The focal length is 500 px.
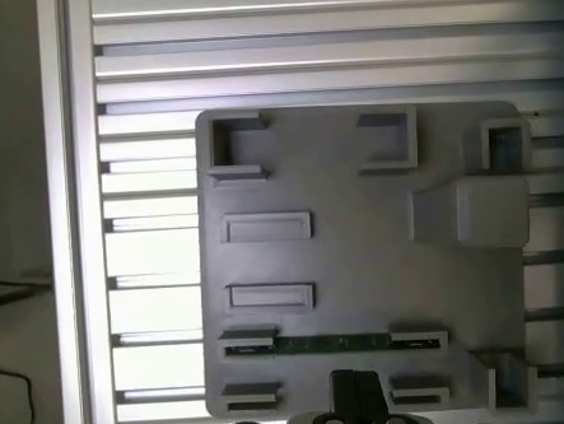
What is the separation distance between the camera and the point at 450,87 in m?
0.338

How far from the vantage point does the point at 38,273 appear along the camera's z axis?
1.211 m

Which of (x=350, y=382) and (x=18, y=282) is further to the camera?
(x=18, y=282)

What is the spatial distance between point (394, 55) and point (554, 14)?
0.113 m

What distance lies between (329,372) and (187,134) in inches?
7.40

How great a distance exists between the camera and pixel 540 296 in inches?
13.01

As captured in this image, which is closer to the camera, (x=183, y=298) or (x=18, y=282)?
(x=183, y=298)

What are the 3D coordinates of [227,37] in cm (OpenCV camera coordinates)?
(-3.7, -11.9, 35.1)

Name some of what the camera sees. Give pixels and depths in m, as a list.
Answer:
- plain grey tray [343,264]: 0.331 m

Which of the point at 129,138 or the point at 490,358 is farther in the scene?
the point at 129,138

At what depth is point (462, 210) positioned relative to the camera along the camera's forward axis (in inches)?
7.68

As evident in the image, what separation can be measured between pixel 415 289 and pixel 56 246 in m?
0.246

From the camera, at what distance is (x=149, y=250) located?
13.76 inches

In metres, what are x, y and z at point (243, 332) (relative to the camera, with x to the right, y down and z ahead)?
(-0.025, 0.079, 0.325)

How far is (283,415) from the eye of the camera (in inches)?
13.13

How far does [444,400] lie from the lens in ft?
0.998

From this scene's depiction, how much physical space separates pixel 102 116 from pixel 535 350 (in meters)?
0.340

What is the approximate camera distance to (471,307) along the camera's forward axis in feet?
1.071
